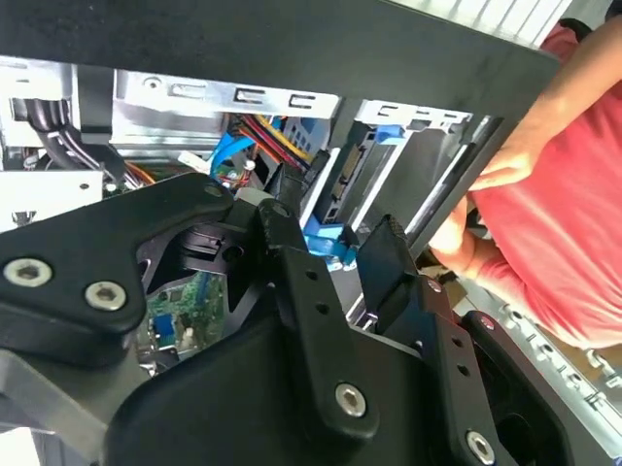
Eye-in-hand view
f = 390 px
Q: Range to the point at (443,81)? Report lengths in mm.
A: 171 mm
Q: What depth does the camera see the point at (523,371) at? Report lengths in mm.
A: 101 mm
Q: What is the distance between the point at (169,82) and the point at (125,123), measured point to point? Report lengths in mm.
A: 208 mm
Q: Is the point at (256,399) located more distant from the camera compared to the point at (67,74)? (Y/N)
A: N
